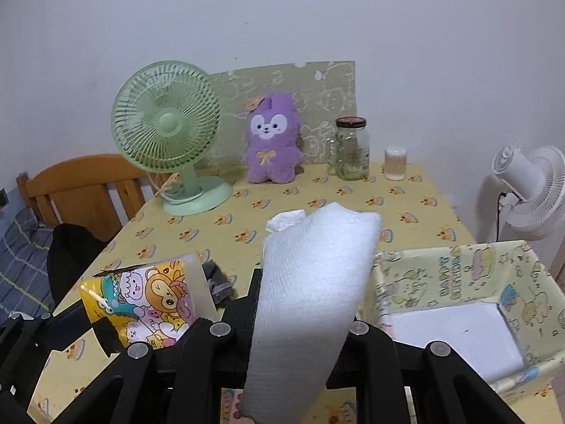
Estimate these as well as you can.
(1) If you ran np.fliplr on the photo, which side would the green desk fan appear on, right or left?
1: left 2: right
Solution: 2
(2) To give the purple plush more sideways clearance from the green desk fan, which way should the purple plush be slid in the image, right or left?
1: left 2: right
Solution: 2
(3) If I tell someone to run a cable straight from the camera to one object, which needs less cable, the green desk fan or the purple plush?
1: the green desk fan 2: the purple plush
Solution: 1
